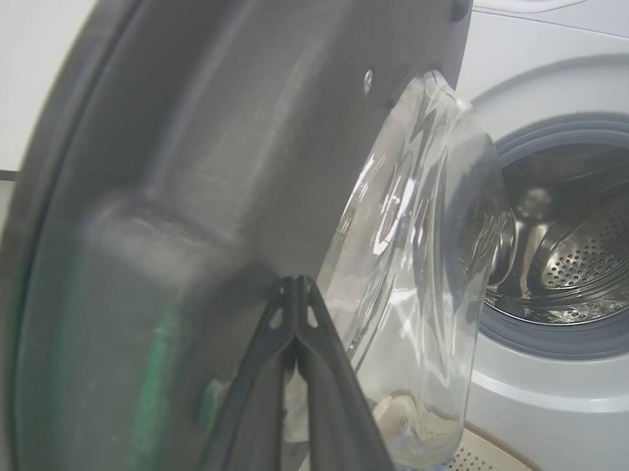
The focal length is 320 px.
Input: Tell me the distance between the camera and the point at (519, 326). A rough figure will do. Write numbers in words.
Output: four hundred eighty millimetres
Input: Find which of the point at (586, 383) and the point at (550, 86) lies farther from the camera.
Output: the point at (586, 383)
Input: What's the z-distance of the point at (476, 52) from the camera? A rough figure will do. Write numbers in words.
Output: three hundred eighty millimetres
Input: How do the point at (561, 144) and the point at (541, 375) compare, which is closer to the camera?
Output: the point at (561, 144)
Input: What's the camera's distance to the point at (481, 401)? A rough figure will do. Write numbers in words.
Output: five hundred twenty-five millimetres
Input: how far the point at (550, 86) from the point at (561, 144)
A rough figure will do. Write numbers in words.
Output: sixty-eight millimetres
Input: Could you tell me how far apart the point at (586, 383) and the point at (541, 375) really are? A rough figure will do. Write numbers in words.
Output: fifty-three millimetres
